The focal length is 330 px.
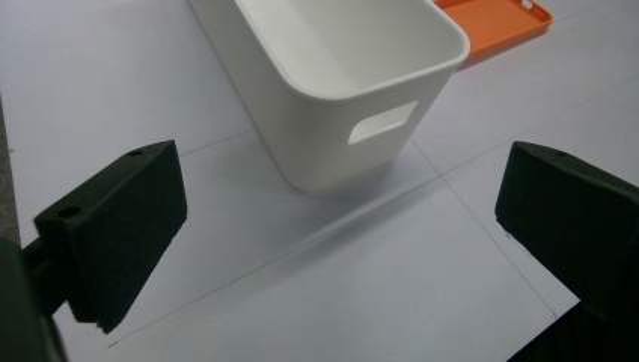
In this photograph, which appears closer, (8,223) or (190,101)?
(8,223)

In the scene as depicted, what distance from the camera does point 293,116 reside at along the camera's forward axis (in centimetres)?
14.8

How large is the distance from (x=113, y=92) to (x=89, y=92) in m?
0.016

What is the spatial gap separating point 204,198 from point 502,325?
19.1 centimetres

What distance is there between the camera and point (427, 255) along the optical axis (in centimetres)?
20.1

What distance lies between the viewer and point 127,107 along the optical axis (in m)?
0.232

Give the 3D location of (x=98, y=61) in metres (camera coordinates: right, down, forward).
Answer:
(-0.171, -0.093, 0.251)

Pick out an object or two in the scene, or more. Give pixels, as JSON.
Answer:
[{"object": "white bin", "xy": [354, 83]}]

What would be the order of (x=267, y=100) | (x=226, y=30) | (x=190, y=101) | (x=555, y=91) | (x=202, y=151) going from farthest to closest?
(x=555, y=91)
(x=190, y=101)
(x=202, y=151)
(x=226, y=30)
(x=267, y=100)

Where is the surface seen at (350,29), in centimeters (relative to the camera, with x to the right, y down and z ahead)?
(2.3, -11.4, 24.4)

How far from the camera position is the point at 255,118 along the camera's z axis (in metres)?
0.226

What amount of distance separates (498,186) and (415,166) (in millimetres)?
61

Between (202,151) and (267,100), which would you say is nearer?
(267,100)

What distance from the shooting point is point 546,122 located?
269mm

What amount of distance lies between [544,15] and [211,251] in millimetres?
394

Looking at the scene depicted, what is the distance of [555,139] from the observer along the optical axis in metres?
0.261

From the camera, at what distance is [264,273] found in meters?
0.185

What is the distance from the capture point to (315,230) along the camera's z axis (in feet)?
0.660
